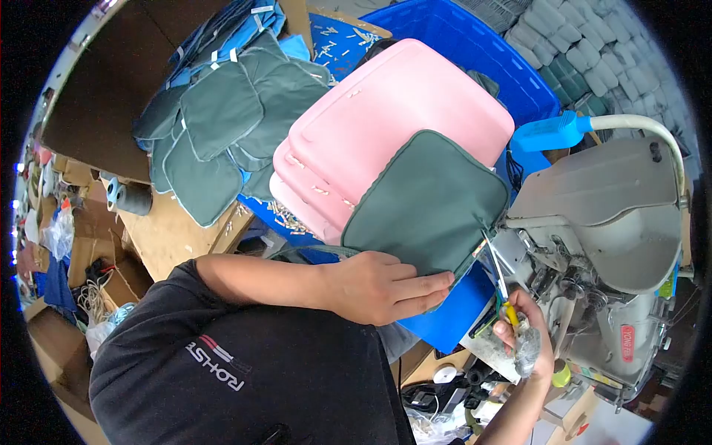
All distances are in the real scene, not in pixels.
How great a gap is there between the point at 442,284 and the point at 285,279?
180mm

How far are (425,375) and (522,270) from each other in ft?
2.015

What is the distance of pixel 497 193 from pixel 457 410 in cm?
92.7

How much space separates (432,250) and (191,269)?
0.325 m

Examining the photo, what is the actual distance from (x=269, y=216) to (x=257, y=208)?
3.3cm

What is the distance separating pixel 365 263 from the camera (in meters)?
0.224

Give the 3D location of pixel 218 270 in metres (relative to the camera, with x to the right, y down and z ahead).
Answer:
(-0.192, 0.052, 0.258)

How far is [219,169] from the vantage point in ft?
1.271

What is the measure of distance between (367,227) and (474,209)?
0.457ft

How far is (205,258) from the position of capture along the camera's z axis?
26.8 centimetres

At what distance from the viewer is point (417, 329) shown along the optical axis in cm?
42.6

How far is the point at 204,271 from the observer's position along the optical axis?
255mm

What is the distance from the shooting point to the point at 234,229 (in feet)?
1.482

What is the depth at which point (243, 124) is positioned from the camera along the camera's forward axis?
1.190 feet

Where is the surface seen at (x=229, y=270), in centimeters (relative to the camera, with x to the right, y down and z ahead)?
(-17.4, 5.0, 26.1)

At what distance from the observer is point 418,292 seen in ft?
0.704

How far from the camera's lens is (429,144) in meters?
0.286

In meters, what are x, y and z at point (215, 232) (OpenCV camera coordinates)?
(-0.325, 0.002, 0.430)
